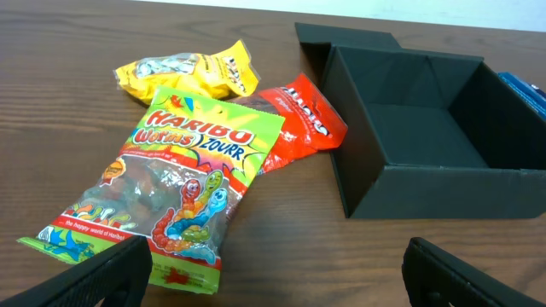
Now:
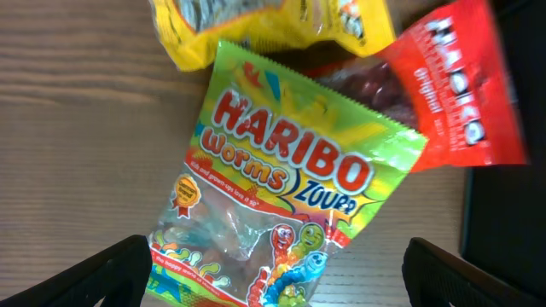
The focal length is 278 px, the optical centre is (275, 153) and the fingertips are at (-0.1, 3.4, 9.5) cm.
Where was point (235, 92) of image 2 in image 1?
[164, 110]
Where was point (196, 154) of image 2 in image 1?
[128, 147]
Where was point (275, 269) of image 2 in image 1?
[182, 211]
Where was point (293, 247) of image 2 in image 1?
[200, 197]
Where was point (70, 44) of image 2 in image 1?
[49, 103]
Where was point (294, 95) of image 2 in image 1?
[202, 106]
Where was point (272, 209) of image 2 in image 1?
[182, 159]
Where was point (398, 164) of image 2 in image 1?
[270, 131]
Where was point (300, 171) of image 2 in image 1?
[204, 135]
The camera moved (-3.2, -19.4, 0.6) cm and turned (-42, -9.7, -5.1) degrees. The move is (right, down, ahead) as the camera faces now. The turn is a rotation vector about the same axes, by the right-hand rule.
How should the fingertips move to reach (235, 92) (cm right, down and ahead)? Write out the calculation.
In image 1: (164, 110)
Lens distortion: small
Corrected for the turn = (164, 110) rotated by (42, 9.7, 5.1) degrees = (191, -188)
Shift in y = -188 - 92 = -280 px
Pixels from centre = -188 - 153 = -341 px
Depth = (focal length * move down - pixels from centre * move ahead) / shift = (278 * (-19.4) - (-341) * 0.6) / (-280) = (-5393.2 - (-204.6)) / (-280) = -5188.6 / (-280) = 18.5 cm
Right of the camera = (x - centre x) * depth / focal length = (235 - 275) * 18.5 / 278 = -2.7 cm
Down from the camera = (y - centre y) * depth / focal length = (92 - 153) * 18.5 / 278 = -4.1 cm
Offset = (right, down, depth) - fingertips = (-2.7, -4.1, 18.5) - (-0.1, 3.4, 9.5) = (-2.6, -7.5, 9.0) cm
Would closing now pinch that exact spot? no
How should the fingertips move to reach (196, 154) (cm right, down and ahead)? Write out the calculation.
In image 1: (128, 147)
Lens distortion: small
Corrected for the turn = (128, 147) rotated by (42, 9.7, 5.1) degrees = (156, -113)
Shift in y = -113 - 154 = -267 px
Pixels from centre = -113 - 153 = -266 px
Depth = (focal length * move down - pixels from centre * move ahead) / shift = (278 * (-19.4) - (-266) * 0.6) / (-267) = (-5393.2 - (-159.6)) / (-267) = -5233.6 / (-267) = 19.6 cm
Right of the camera = (x - centre x) * depth / focal length = (196 - 275) * 19.6 / 278 = -5.6 cm
Down from the camera = (y - centre y) * depth / focal length = (154 - 153) * 19.6 / 278 = 0.1 cm
Offset = (right, down, depth) - fingertips = (-5.6, 0.1, 19.6) - (-0.1, 3.4, 9.5) = (-5.5, -3.3, 10.1) cm
Would closing now pinch that exact spot? no
